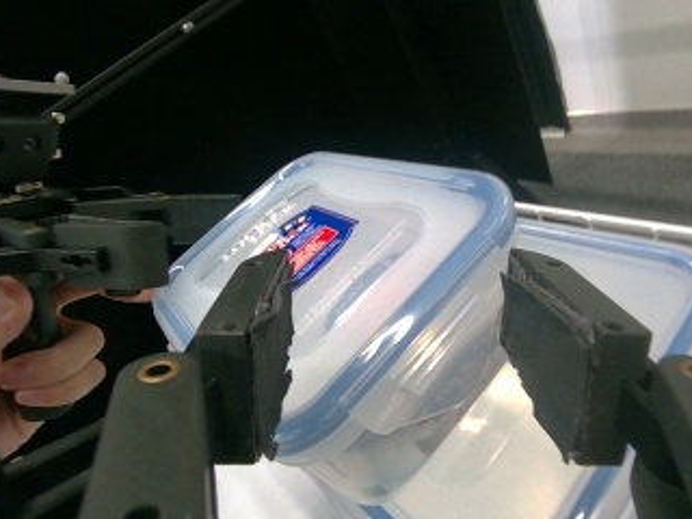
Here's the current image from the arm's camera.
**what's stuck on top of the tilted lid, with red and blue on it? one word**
label

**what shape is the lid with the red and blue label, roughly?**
rectangle with rounded corners

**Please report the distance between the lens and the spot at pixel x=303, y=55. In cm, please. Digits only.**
125.9

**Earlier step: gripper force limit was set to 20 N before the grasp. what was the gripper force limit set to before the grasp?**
20 N

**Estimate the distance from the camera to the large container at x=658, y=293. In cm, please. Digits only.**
13.8

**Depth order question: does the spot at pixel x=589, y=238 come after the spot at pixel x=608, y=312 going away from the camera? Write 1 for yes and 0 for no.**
1

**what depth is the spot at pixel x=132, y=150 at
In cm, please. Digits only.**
109.3

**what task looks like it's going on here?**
A gripper is picking up or placing a clear plastic food container.

